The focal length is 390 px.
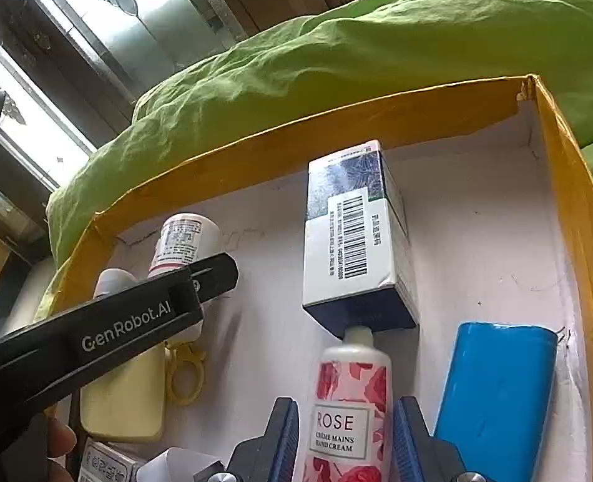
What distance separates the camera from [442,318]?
13.4cm

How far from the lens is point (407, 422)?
9.5 cm

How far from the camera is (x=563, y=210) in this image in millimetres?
119

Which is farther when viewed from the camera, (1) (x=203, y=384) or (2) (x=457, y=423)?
(1) (x=203, y=384)

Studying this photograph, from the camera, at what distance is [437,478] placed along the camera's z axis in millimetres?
70

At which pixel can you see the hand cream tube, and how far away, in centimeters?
[346, 466], 10.4 centimeters

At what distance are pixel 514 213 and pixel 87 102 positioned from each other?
1.423 metres

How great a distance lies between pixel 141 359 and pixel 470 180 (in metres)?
0.179

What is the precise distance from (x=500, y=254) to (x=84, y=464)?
0.212 meters

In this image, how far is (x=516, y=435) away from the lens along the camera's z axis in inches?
3.40

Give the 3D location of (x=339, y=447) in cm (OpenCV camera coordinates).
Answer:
(1.3, 6.5, 10.8)

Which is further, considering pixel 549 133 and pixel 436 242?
pixel 436 242

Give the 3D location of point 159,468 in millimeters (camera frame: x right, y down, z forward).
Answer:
(-53, 79, 116)

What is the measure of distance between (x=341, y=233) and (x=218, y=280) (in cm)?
6.8

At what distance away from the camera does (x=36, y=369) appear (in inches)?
2.86

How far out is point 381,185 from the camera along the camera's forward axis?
0.478ft

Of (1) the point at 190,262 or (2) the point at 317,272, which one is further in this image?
(1) the point at 190,262

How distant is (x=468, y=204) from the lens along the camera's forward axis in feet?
0.505
